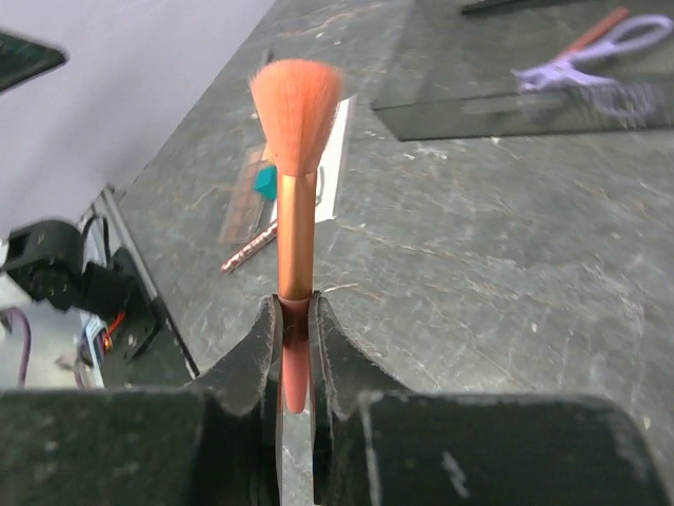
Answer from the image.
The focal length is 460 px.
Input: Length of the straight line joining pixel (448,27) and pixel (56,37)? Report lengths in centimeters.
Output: Around 56.6 centimeters.
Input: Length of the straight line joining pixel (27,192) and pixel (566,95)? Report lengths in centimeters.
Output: Around 78.5 centimeters.
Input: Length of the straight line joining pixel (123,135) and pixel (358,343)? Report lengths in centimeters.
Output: Around 62.3 centimeters.
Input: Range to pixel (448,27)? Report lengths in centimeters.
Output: Around 46.1 centimeters.
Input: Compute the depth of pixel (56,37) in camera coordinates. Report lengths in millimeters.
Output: Around 643 millimeters.
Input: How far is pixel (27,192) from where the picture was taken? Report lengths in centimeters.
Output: Around 72.1 centimeters.
